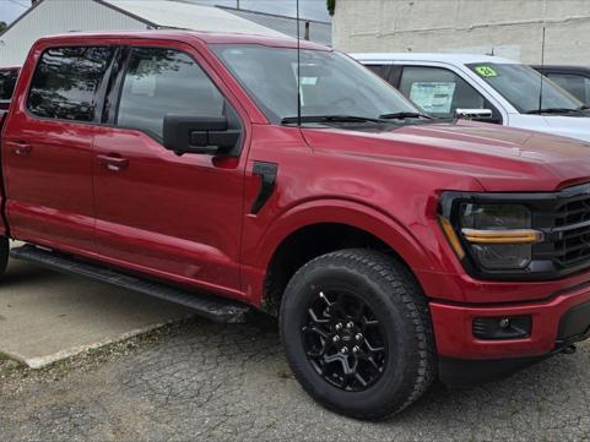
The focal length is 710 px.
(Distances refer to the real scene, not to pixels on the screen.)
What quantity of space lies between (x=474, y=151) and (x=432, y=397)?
132 centimetres

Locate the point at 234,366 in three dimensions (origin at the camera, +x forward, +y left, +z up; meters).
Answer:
(4.08, 0.34, -0.84)

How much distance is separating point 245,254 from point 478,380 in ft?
4.24

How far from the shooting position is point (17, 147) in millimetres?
4745

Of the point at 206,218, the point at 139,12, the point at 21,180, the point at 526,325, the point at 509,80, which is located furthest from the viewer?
the point at 139,12

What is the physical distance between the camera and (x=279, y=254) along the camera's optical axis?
3.65m

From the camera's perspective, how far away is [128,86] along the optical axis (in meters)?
4.30

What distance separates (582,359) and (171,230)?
98.6 inches

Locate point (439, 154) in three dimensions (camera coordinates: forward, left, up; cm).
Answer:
(319, -64, 29)

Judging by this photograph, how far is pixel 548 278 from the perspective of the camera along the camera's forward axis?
9.97ft

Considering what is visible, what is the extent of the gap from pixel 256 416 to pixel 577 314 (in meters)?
1.54

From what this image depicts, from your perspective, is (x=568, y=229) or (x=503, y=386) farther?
(x=503, y=386)

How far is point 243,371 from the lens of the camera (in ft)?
13.2

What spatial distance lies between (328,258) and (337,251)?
0.08m

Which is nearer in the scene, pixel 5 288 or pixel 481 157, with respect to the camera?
pixel 481 157

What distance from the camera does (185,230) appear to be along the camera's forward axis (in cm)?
391

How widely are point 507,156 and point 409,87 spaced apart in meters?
4.04

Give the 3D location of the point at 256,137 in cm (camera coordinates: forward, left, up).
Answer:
(363, 19, 42)

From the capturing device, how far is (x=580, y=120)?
19.7ft

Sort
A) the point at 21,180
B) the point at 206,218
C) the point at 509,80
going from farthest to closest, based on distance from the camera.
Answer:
the point at 509,80 → the point at 21,180 → the point at 206,218

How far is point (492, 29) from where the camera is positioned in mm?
19671

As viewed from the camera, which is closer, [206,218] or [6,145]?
[206,218]

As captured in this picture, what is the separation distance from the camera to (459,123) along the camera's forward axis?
4.39m
